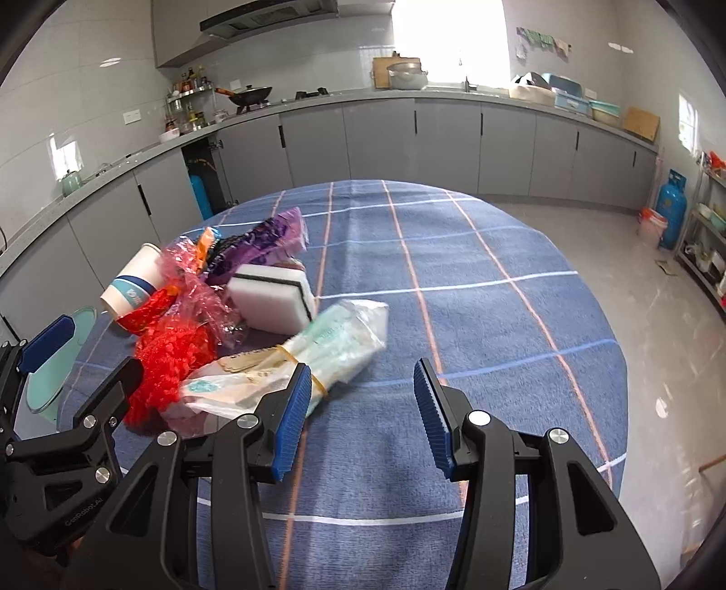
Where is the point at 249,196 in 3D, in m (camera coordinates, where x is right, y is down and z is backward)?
(-0.770, -0.703, -1.768)

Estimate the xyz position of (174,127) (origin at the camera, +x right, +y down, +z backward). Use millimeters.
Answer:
(-1445, -1324, -1524)

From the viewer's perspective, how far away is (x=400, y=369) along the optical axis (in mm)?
187

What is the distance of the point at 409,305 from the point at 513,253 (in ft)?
0.47

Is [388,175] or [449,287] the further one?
[388,175]

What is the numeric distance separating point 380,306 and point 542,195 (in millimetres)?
2235

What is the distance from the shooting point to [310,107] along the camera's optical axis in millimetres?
1389

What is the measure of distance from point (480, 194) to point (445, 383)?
6.435 ft

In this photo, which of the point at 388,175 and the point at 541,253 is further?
the point at 388,175

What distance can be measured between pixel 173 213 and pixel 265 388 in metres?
1.39

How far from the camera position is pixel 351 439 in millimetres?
150

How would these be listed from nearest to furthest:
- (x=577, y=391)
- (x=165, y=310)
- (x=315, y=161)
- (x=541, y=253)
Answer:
1. (x=577, y=391)
2. (x=165, y=310)
3. (x=541, y=253)
4. (x=315, y=161)

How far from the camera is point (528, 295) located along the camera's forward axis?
0.720 ft

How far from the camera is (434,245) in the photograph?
30.3 centimetres

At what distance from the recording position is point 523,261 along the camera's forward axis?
0.847 feet

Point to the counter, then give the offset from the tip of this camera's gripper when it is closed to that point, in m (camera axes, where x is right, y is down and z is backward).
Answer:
(446, 96), offset (0.529, -1.256, -1.194)

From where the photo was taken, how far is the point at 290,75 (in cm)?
164.5

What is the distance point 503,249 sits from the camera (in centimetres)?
27.9
